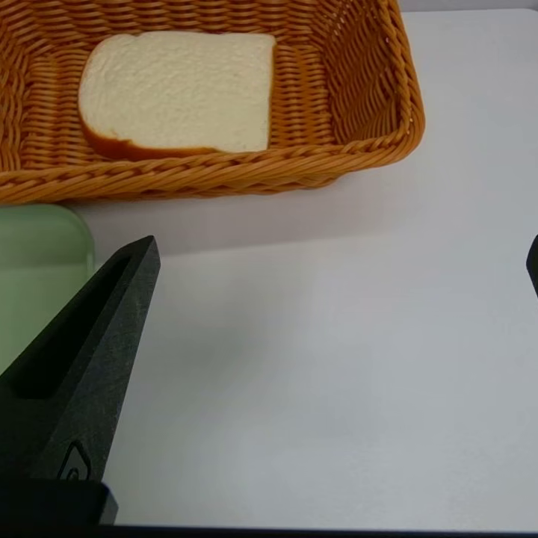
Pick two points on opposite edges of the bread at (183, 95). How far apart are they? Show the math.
True size ≈ 13.0 cm
Endpoints: (78, 95), (270, 95)
Size in the image = 270 − 78 = 192 px
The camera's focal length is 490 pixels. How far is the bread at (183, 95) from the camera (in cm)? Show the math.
Depth = focal length × true size ÷ size in the image = 490 × 13.0 ÷ 192 = 33.2 cm
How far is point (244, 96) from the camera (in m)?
0.34
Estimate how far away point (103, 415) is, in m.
0.08
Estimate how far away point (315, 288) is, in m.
0.33
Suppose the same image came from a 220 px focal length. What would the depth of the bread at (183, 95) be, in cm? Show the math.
Depth = focal length × true size ÷ size in the image = 220 × 13.0 ÷ 192 = 14.9 cm
